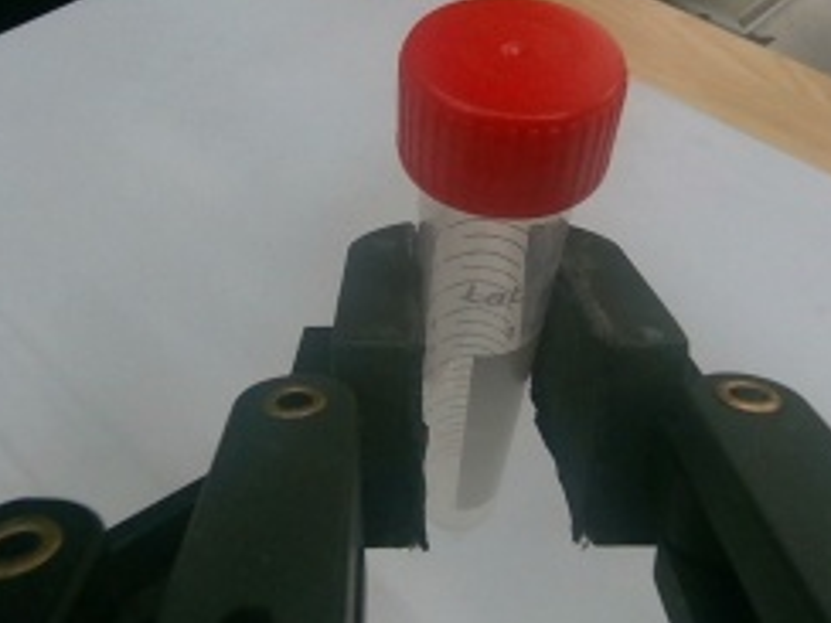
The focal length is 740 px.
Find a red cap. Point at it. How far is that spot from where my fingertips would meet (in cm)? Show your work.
Where the fingertips would meet: pixel (483, 339), depth ~ 11.2 cm
Red cap: pixel (512, 66), depth ~ 5.7 cm
Ahead = object depth - fingertip depth = 5.7 - 11.2 = -5.5 cm
Right of the fingertips ~ -0.2 cm
Down from the fingertips ~ -2.4 cm
Distance = sqrt(ahead**2 + right**2 + down**2) = sqrt((-5.5)**2 + (-0.2)**2 + (-2.4)**2) = 6.0 cm
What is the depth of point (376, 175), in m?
0.295
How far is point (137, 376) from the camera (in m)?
0.235
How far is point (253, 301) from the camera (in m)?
0.255
